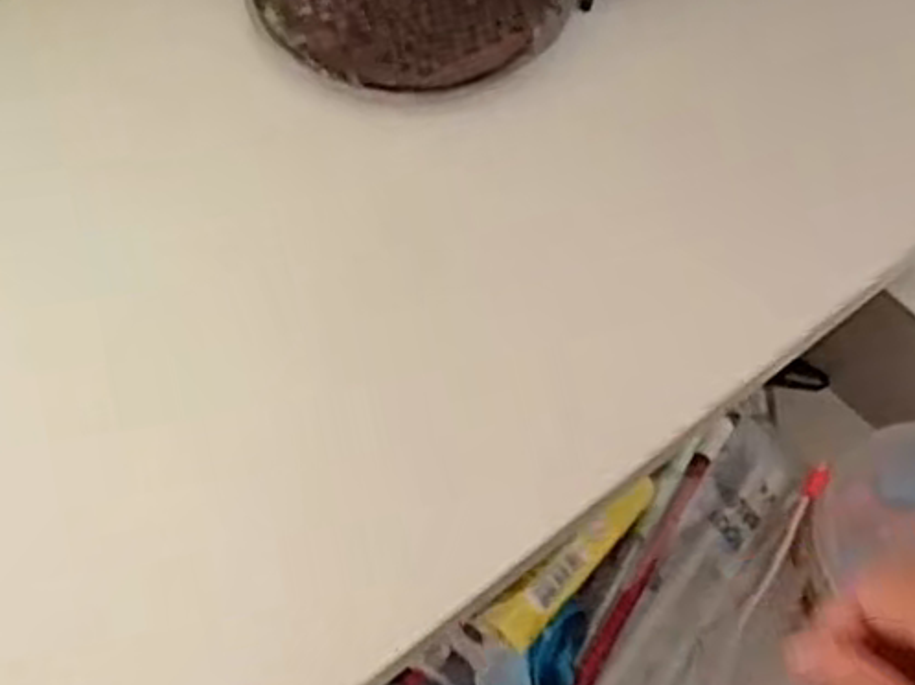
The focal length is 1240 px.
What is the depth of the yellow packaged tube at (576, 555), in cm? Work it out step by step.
Edges: (489, 644), (654, 479)
True size ≈ 9.5 cm
Size in the image = √((654 − 489)² + (644 − 479)²) = 233 px
Distance = focal length × true size ÷ size in the image = 1240 × 9.5 ÷ 233 = 50.6 cm
